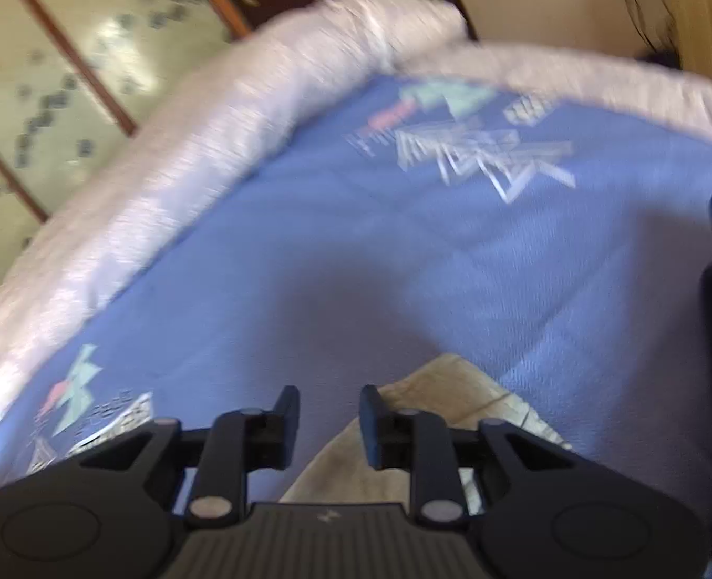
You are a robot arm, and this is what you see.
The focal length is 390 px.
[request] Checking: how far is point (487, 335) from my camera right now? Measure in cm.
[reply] roughly 21.3 centimeters
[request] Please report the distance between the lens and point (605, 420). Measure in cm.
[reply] roughly 14.9 centimeters
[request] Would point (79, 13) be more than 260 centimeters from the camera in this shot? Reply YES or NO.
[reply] NO
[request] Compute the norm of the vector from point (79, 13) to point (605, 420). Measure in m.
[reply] roughly 2.079 meters
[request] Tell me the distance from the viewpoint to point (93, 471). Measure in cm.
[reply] roughly 5.5 centimeters
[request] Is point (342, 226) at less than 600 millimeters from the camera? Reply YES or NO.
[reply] YES
